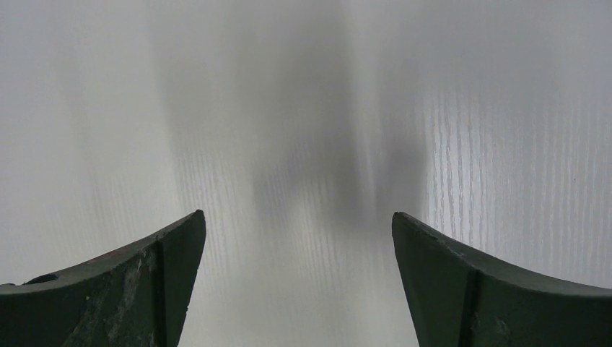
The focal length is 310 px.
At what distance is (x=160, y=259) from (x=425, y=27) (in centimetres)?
16.4

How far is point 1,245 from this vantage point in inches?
9.87

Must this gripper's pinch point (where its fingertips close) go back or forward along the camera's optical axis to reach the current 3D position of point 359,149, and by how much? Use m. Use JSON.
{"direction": "forward", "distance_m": 0.030}

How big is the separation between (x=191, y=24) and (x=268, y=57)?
5.3cm

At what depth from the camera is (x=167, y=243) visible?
10.7 centimetres

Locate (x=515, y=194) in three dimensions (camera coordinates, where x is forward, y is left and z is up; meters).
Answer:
(0.165, -0.112, -0.010)

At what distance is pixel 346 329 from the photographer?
197 mm

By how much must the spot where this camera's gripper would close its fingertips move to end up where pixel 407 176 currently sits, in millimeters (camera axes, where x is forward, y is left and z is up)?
(26, -61, 20)

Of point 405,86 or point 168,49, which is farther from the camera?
point 168,49

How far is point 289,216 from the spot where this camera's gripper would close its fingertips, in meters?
0.046

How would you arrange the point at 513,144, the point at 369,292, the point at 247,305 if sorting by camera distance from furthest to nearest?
the point at 247,305 → the point at 369,292 → the point at 513,144

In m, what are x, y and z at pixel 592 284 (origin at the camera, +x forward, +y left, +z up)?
(0.163, -0.151, -0.057)

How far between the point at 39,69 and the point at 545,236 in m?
0.339

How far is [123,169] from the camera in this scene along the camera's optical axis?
0.215m

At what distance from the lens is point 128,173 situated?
215mm

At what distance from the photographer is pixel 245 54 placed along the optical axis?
0.185 m

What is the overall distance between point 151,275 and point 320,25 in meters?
0.149

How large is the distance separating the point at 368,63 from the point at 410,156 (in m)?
0.056

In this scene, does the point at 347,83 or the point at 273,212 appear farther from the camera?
the point at 273,212

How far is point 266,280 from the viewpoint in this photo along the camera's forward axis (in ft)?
0.670

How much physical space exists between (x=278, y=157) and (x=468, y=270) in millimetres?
129

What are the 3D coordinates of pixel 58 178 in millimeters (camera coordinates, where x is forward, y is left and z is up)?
(229, 184, -2)

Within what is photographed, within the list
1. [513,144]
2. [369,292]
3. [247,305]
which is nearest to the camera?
[513,144]

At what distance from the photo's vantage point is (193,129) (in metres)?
0.199

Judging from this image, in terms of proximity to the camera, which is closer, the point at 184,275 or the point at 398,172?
the point at 184,275

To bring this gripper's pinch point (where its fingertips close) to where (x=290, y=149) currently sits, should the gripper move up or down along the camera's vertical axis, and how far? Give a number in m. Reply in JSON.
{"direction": "up", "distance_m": 0.036}

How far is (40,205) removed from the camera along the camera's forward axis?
0.236 meters
